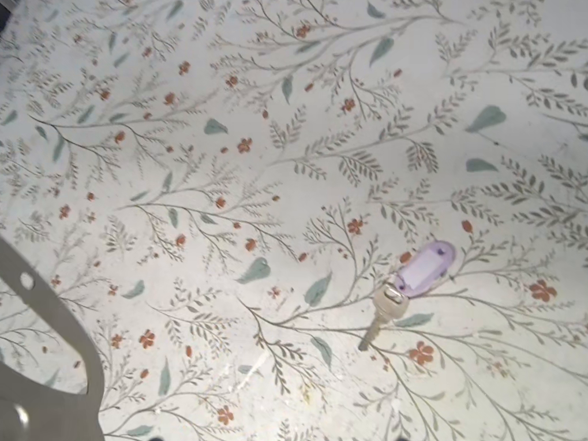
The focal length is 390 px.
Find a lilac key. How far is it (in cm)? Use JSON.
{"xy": [431, 264], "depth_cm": 29.4}
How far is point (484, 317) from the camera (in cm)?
27.5
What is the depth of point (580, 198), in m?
0.276
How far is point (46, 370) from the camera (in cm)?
39.8
